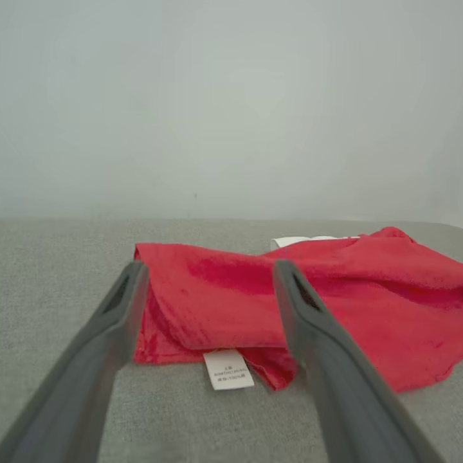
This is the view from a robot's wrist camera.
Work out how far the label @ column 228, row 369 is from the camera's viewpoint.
0.200 m
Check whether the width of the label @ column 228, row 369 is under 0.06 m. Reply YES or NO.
YES
